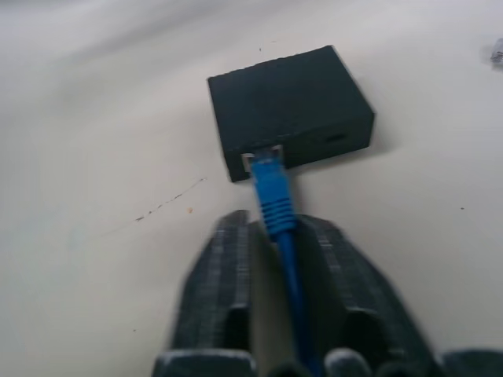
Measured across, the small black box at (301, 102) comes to 5.2 centimeters.
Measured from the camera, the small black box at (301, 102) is 11.1 centimeters away.
